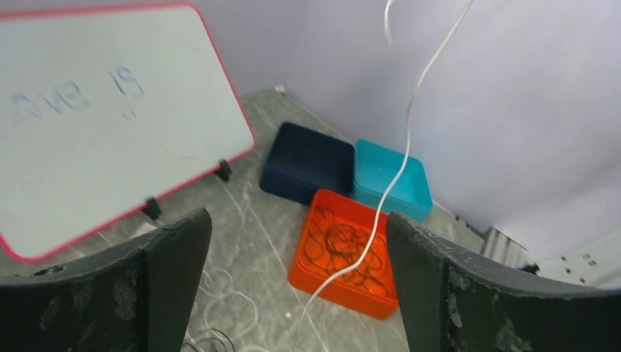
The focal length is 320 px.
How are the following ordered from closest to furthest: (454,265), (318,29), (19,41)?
(454,265) → (19,41) → (318,29)

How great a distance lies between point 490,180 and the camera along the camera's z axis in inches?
29.35

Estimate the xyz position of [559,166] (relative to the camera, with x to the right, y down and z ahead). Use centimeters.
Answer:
(52.2, -2.3, 65.4)

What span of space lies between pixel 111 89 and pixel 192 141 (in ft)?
0.47

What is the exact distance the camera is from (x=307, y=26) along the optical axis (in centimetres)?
86.3

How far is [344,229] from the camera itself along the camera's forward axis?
61.9 cm

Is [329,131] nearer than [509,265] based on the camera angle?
No

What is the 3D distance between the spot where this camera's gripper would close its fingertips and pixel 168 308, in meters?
0.07

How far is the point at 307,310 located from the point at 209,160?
31.3cm

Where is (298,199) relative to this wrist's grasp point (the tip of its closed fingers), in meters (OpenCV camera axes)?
(-0.016, 0.024, 0.483)

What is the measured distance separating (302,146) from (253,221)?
257 mm

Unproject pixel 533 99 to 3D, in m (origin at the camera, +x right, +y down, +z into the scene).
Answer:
(0.454, -0.159, 0.634)

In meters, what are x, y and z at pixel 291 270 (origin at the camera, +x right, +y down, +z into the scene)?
(-0.029, 0.146, 0.497)

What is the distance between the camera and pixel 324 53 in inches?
34.21

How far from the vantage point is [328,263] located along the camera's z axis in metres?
0.55

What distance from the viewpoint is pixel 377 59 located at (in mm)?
787

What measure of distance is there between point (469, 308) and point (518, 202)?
0.80 metres

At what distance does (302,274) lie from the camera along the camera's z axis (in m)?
0.48

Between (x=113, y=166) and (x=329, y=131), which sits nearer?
(x=113, y=166)

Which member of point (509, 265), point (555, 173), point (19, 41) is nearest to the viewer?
point (19, 41)

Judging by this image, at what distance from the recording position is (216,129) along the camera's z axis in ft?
1.97

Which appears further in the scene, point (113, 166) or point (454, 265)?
point (113, 166)

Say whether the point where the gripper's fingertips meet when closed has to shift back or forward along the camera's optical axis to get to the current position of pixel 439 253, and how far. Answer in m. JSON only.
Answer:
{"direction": "back", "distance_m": 0.058}

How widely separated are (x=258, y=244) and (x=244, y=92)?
480 mm

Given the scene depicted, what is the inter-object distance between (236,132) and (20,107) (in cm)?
32.3

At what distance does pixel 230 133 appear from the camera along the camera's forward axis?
2.038 ft

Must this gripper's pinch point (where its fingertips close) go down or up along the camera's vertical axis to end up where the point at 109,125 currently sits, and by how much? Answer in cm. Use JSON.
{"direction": "up", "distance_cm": 9.7}
